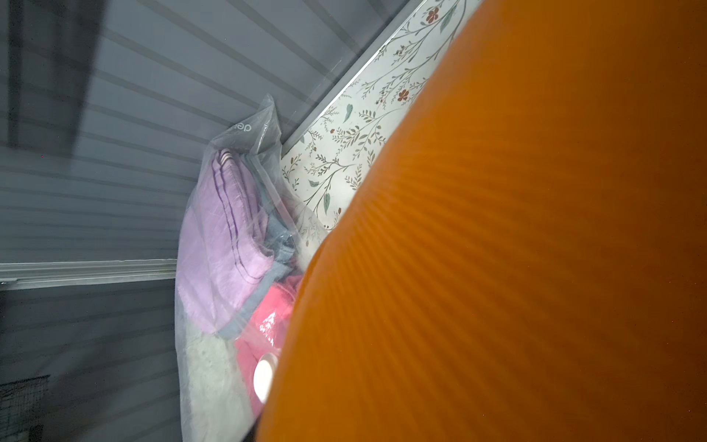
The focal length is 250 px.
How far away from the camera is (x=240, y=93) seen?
37.7 cm

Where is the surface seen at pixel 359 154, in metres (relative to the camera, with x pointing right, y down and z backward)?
(0.023, -0.086, -0.362)

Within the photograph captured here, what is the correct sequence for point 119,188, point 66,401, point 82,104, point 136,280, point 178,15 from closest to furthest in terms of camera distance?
point 178,15 < point 82,104 < point 119,188 < point 66,401 < point 136,280

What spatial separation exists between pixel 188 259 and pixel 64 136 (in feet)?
0.78

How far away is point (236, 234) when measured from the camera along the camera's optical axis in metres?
0.38

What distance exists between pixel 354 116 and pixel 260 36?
154mm

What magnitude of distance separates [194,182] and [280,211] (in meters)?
0.24

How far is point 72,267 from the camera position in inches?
25.01

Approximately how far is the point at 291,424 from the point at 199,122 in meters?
0.45

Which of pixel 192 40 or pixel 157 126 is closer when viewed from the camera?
pixel 192 40

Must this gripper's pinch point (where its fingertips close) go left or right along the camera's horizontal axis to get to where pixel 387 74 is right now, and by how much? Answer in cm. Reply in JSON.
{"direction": "right", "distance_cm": 6.0}

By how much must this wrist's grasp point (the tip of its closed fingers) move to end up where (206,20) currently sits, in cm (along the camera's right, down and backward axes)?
(-15.9, -26.3, -19.0)

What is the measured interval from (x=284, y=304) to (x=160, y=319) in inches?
23.84

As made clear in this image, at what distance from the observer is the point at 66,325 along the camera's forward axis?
600 mm

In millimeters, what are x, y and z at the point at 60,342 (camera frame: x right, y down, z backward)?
(-667, 277, -582)

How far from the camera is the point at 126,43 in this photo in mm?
282

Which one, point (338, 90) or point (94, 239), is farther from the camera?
point (94, 239)

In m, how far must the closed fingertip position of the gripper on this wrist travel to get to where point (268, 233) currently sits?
0.30

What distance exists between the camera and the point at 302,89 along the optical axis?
0.40m

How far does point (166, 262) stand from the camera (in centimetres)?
78.8

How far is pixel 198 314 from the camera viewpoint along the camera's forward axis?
451mm

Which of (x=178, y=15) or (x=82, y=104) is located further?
(x=82, y=104)

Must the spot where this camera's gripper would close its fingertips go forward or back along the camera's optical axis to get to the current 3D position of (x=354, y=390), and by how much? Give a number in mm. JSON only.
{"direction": "back", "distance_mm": 42}

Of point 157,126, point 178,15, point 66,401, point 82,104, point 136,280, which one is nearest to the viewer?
point 178,15

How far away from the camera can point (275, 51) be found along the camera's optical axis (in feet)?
1.11

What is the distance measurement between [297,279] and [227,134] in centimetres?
25.4

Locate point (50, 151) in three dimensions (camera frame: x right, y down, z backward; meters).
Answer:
(-0.436, -0.090, -0.367)
